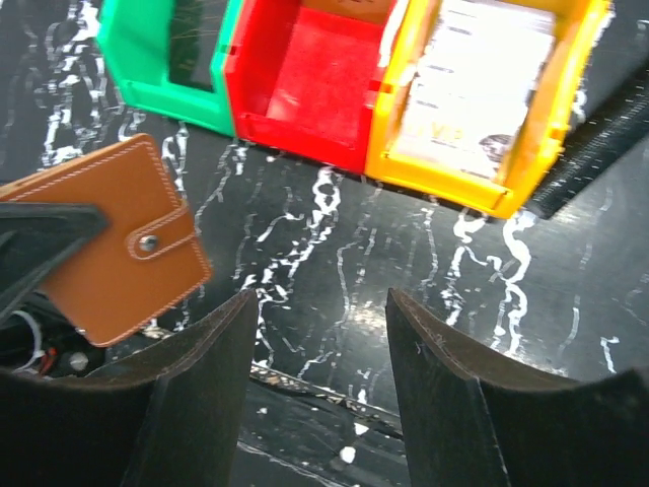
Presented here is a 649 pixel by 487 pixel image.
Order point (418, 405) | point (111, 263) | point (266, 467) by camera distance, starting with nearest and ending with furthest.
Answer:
point (418, 405)
point (111, 263)
point (266, 467)

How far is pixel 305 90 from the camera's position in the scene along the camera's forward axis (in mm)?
363

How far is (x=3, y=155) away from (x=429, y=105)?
47.0cm

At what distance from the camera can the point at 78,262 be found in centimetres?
19.3

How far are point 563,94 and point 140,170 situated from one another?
25.5 centimetres

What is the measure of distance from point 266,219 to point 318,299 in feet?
0.299

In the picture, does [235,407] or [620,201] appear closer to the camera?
[235,407]

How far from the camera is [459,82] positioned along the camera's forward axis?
314 millimetres

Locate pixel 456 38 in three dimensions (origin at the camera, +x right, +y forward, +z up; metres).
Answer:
(0.106, 0.315, 0.168)

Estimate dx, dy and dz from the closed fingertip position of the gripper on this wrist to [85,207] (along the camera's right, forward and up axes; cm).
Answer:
(-10.8, 3.1, 3.8)

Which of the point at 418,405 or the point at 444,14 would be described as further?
the point at 444,14

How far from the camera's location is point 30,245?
169mm

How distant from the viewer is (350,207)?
1.189ft

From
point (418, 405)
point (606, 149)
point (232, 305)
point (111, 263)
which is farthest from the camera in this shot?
point (606, 149)

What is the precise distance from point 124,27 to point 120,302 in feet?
0.832

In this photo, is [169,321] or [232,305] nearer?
[232,305]

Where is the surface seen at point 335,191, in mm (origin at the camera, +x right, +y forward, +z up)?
(9, 365, 52)

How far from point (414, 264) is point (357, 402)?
139mm

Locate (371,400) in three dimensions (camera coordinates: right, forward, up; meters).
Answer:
(0.043, 0.365, -0.140)

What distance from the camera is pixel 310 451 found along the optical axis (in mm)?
383

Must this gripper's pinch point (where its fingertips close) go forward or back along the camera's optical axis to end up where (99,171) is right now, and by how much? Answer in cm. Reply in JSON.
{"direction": "forward", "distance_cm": 3.1}

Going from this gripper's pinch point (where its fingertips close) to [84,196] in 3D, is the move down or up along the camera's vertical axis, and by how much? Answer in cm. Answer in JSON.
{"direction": "up", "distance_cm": 4.3}

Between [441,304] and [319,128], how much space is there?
7.54 inches

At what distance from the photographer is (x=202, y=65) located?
1.234ft

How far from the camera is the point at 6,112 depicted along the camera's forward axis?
446mm

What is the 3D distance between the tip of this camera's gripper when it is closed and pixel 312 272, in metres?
0.224

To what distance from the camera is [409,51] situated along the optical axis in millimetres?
270
